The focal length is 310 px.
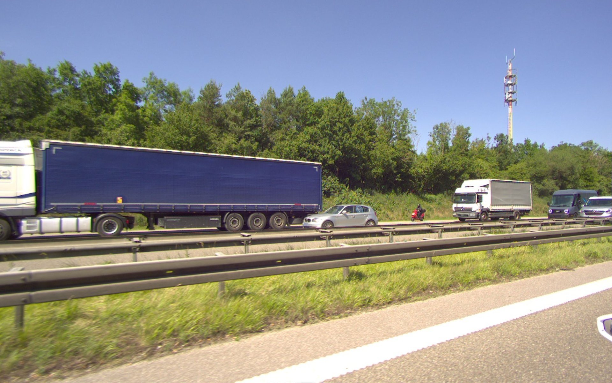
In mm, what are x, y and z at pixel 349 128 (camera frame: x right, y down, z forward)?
(4913, -7412, 37153)

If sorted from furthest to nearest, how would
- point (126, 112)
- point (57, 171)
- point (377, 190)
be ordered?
point (377, 190)
point (126, 112)
point (57, 171)

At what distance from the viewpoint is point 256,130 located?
120ft

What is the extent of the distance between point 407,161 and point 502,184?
13.9 metres

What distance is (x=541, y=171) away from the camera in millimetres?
59558

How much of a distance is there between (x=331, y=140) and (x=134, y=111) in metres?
21.2

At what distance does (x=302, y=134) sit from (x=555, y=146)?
5586 cm

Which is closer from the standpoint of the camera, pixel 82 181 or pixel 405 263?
pixel 405 263

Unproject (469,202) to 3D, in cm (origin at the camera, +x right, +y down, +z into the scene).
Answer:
(1498, 77, 2917)

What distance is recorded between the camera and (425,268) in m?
5.37

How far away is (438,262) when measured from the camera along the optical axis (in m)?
5.93

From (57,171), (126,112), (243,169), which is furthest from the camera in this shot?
(126,112)

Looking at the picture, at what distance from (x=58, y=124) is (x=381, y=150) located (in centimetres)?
3282

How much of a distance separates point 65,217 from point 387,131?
42817 millimetres

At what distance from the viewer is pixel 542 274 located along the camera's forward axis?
609cm

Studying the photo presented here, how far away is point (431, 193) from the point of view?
42.7m

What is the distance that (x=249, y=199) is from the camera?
57.0 feet

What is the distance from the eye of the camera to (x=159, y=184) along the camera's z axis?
15057 mm

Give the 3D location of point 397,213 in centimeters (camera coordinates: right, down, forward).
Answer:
(495, 105, 1748)

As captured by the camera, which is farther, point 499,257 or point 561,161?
point 561,161

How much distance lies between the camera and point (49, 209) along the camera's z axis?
12948 mm

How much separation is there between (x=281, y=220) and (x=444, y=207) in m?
29.9

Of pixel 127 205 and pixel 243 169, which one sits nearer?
pixel 127 205
